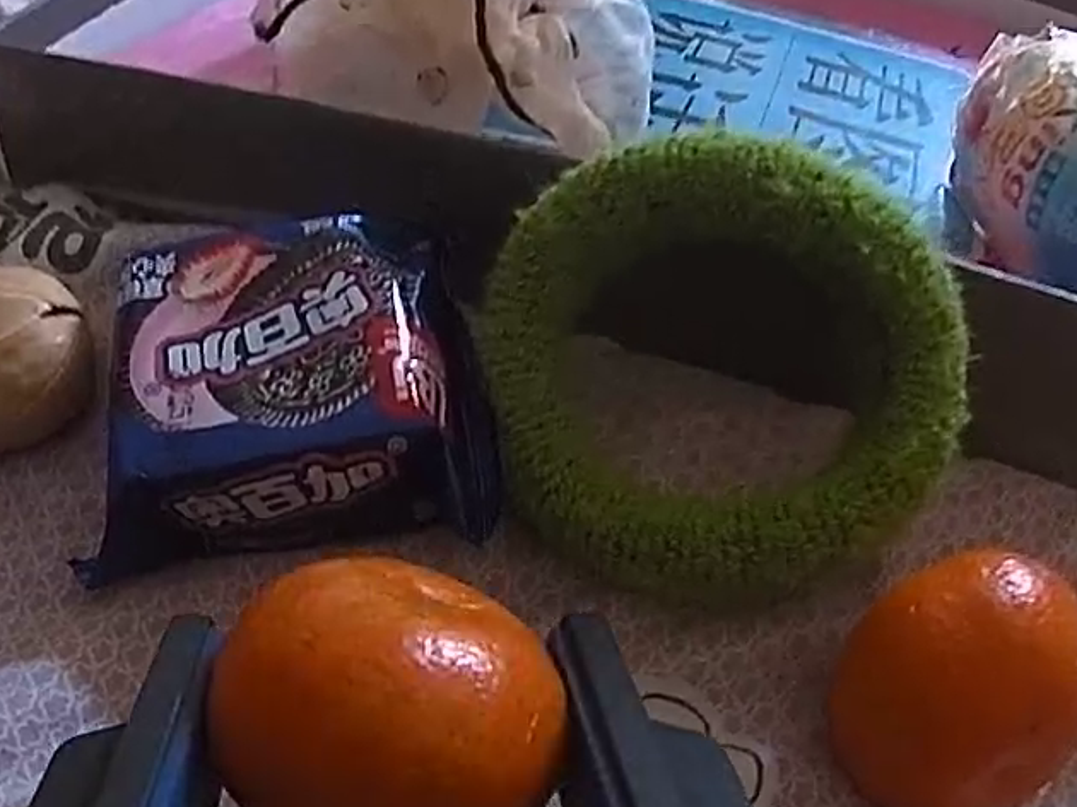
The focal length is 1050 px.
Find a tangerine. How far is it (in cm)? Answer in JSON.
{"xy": [388, 715], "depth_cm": 9.3}
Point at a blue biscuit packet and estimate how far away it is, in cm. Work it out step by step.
Location: (296, 378)
Edges: (106, 419), (449, 355)
Size in the image = sqrt((449 - 106)**2 + (419 - 355)**2) = 349 px
Physical size ~ 5.4 cm
Depth = focal length * physical size / size in the image = 1050 * 5.4 / 349 = 16.2 cm
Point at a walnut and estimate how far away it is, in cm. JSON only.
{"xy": [0, 356], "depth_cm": 17.0}
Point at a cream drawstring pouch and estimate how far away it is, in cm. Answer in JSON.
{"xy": [489, 19], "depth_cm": 20.9}
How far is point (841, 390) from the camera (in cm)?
17.7
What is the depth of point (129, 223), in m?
0.211
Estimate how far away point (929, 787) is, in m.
0.116
